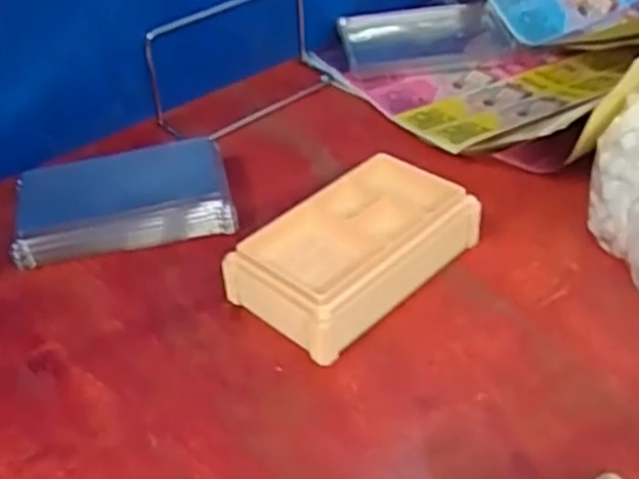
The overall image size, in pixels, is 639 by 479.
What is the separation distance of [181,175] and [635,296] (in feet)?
0.941

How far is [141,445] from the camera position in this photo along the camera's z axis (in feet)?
1.278

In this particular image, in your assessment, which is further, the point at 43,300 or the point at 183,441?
the point at 43,300

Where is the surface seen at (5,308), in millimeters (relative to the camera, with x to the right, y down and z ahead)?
(-184, 40, 461)

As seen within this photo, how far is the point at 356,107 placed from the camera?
646mm

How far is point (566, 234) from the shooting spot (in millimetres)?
504

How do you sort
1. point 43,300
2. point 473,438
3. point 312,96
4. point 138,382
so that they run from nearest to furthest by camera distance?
point 473,438
point 138,382
point 43,300
point 312,96

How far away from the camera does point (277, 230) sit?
0.464 m

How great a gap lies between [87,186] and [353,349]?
21.3 cm

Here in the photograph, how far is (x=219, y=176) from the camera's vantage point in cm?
50.9

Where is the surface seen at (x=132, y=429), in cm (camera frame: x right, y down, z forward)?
(-9.4, 9.6, 39.7)

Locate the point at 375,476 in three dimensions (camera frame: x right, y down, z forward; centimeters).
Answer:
(2.6, 11.1, 36.8)

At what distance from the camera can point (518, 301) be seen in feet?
1.499

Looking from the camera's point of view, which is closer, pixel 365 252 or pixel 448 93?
pixel 365 252

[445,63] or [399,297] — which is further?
[445,63]

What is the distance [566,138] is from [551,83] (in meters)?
0.133

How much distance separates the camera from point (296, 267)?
1.429 feet

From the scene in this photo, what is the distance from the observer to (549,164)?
0.551 m

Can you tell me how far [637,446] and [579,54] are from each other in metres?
0.389

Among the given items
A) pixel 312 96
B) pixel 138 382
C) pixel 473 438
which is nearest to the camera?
pixel 473 438

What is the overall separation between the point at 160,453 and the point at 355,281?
0.437 feet

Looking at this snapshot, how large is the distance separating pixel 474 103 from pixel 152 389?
1.139 feet

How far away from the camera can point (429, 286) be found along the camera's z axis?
46.7 cm
